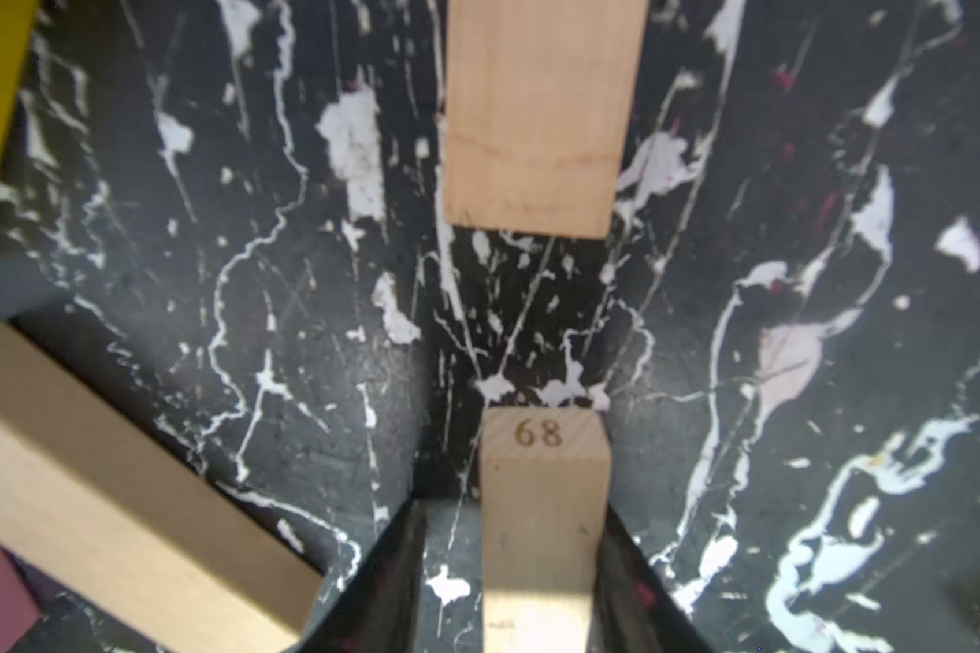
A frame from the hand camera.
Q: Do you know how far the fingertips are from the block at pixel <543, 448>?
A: The block at pixel <543, 448> lies roughly 3.3 cm from the fingertips.
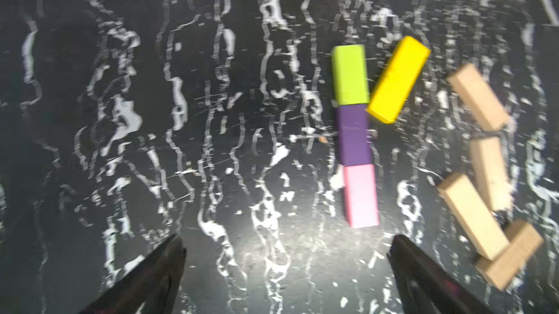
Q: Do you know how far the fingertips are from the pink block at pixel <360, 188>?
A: The pink block at pixel <360, 188> lies roughly 15.0 cm from the fingertips.
